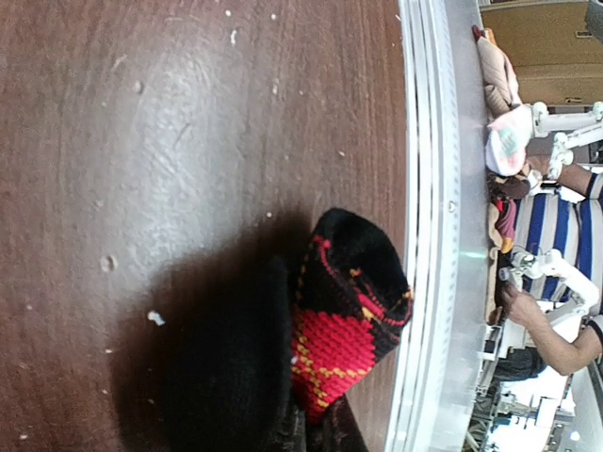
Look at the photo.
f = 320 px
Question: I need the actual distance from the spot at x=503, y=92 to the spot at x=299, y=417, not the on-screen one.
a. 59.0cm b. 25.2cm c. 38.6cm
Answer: a.

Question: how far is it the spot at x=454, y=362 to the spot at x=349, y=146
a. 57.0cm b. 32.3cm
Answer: b.

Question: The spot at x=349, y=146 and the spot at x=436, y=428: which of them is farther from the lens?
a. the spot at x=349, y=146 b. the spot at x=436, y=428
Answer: b.

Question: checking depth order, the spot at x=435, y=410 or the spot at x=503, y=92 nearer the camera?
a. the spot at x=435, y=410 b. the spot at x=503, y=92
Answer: a.

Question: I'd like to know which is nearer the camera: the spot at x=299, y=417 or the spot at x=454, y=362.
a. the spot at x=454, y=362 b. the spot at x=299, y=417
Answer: b.

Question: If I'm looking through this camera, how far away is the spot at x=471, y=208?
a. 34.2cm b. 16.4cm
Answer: a.

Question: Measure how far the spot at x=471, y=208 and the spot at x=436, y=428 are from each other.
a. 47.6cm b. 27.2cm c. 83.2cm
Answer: b.

